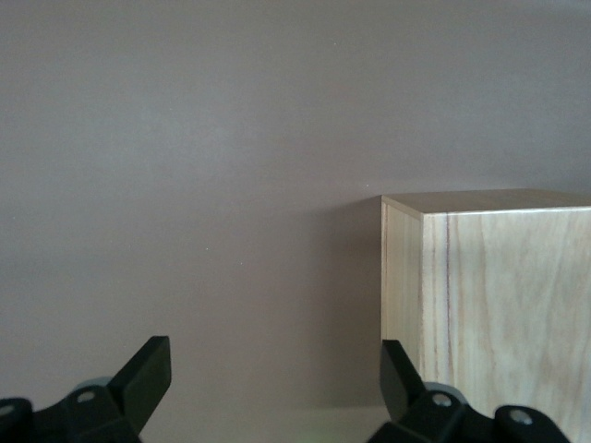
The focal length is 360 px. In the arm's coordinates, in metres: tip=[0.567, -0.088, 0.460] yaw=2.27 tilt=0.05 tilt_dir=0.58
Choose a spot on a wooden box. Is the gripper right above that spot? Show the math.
Wooden box: at (487, 268)
Where the gripper would land: (294, 223)
Offset right in the picture ~ 0.233 m
Offset up in the picture ~ -0.030 m
Picture right, in the arm's axes = (cos(yaw), sin(yaw)) = (cos(2.27), sin(2.27)) = (-0.644, 0.765)
Picture up, in the arm's axes = (-sin(yaw), cos(yaw)) = (-0.765, -0.644)
Move = offset right * picture right + offset up * picture up = 0.233 * (-0.644, 0.765) + (-0.030) * (-0.765, -0.644) = (-0.127, 0.198) m
New position = tip + move = (0.567, -0.088) + (-0.127, 0.198) = (0.440, 0.110) m
Length of the move = sqrt((-0.127)**2 + 0.198**2) = 0.235 m
Lined up (within 0.02 m)? 0.235 >= 0.02, so no
